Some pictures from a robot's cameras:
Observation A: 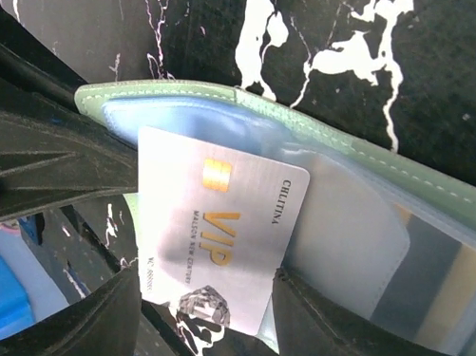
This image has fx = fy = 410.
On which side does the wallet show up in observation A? right
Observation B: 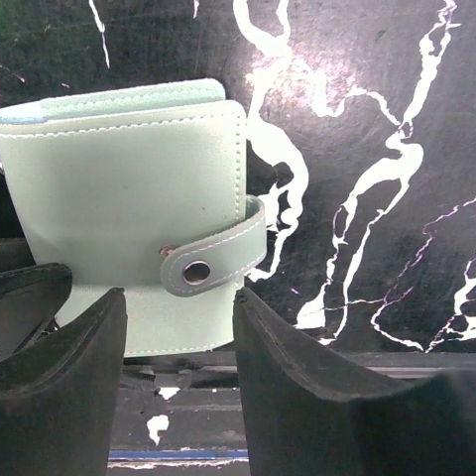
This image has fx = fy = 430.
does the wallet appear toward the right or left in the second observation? left
